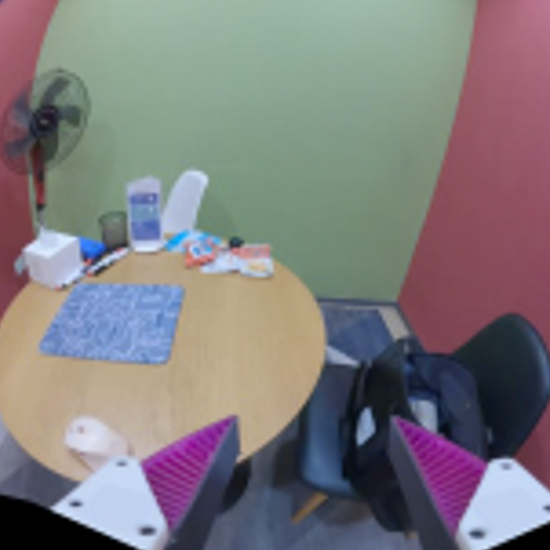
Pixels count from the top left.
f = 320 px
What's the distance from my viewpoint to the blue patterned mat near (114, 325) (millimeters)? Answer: That's 591 millimeters.
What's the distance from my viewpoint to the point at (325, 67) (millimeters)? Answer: That's 1284 millimeters.
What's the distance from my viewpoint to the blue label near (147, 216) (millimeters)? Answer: That's 829 millimeters.
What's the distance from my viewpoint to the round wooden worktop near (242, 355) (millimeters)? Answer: That's 576 millimeters.
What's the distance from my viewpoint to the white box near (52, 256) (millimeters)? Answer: That's 640 millimeters.
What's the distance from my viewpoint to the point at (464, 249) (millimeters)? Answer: That's 1360 millimeters.
